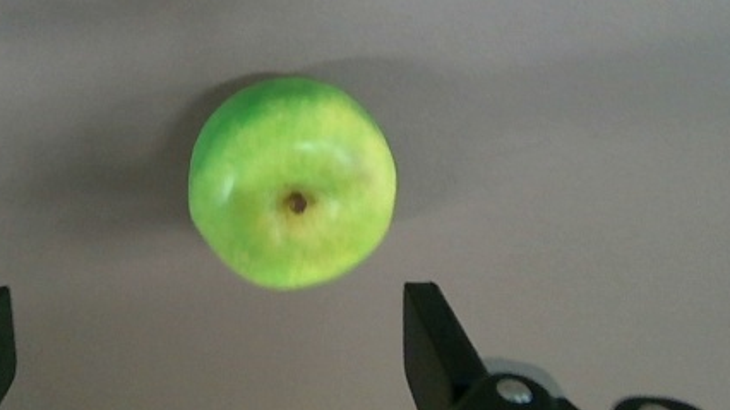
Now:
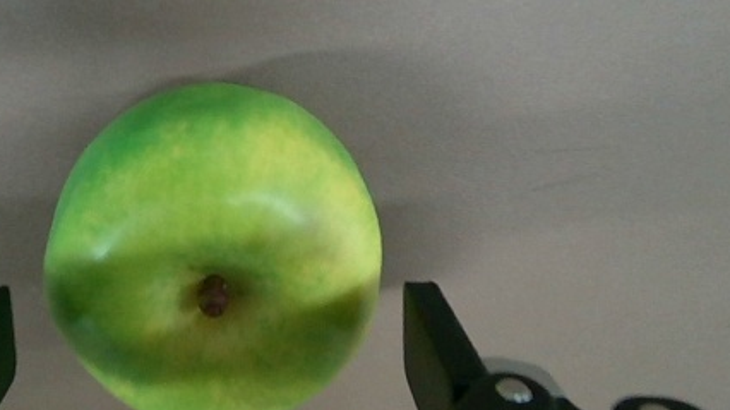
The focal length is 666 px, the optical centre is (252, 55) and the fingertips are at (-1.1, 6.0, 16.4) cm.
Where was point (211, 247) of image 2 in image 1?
[299, 173]
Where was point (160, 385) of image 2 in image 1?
[265, 254]
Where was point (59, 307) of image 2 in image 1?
[204, 210]
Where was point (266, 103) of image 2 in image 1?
[327, 89]
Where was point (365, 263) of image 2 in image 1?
[387, 189]
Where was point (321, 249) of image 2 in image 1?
[362, 176]
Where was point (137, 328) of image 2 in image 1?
[252, 221]
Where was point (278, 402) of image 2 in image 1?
[334, 266]
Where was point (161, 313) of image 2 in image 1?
[267, 212]
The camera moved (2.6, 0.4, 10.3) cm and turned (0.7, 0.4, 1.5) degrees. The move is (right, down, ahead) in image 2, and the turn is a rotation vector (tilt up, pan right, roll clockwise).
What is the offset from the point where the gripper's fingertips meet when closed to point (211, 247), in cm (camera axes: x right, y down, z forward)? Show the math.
Same point in image 1: (299, 173)
Lens distortion: small
Without the rotation = (299, 173) rotated by (-0.7, -0.4, -1.5) degrees = (298, 180)
Disparity in x = 298 - 211 = 87 px
Pixels from centre = 298 - 252 = 46 px
Depth = (focal length * move right - pixels from centre * move ahead) / disparity = (666 * 2.6 - 46 * 10.3) / 87 = (1731.6 - 473.8) / 87 = 1257.8 / 87 = 14.5 cm
Right of the camera = (x - centre x) * depth / focal length = (211 - 252) * 14.5 / 666 = -0.9 cm
Down from the camera = (y - centre y) * depth / focal length = (247 - 55) * 14.5 / 666 = 4.2 cm
Offset = (right, down, depth) - fingertips = (-0.9, 4.2, 14.5) - (-1.1, 6.0, 16.4) = (0.2, -1.8, -1.9) cm
Would closing now pinch that exact spot? no
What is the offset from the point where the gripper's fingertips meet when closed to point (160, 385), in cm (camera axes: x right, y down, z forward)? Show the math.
Same point in image 1: (265, 254)
Lens distortion: small
Without the rotation = (265, 254) rotated by (-0.7, -0.4, -1.5) degrees = (266, 263)
Disparity in y = 263 - 385 = -122 px
Pixels from centre = 263 - 55 = 208 px
Depth = (focal length * move down - pixels from centre * move ahead) / disparity = (666 * 0.4 - 208 * 10.3) / (-122) = (266.4 - 2142.4) / (-122) = -1876 / (-122) = 15.4 cm
Right of the camera = (x - centre x) * depth / focal length = (160 - 252) * 15.4 / 666 = -2.1 cm
Down from the camera = (y - centre y) * depth / focal length = (385 - 55) * 15.4 / 666 = 7.6 cm
Offset = (right, down, depth) - fingertips = (-2.1, 7.6, 15.4) - (-1.1, 6.0, 16.4) = (-1.0, 1.6, -1.0) cm
Would closing now pinch that exact spot? maybe
